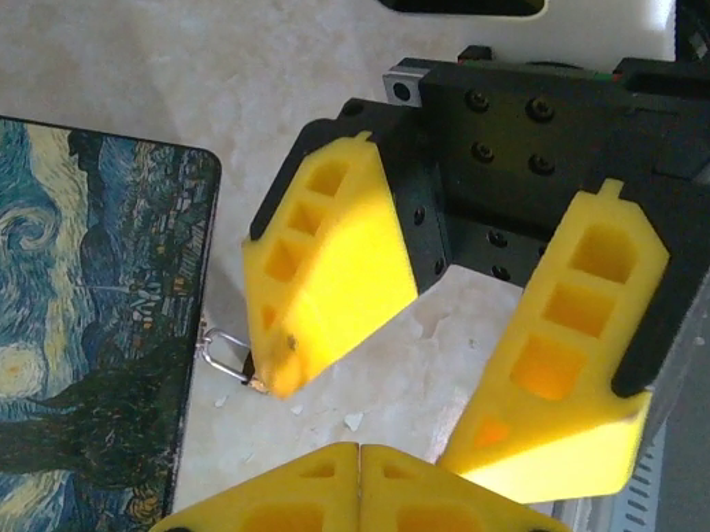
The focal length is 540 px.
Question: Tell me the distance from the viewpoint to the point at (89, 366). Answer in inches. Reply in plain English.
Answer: Seen from the camera, the point at (89, 366) lies at a depth of 11.4 inches.

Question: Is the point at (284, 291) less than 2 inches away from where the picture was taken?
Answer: no

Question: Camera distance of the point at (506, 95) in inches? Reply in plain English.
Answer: The point at (506, 95) sits 4.9 inches from the camera.

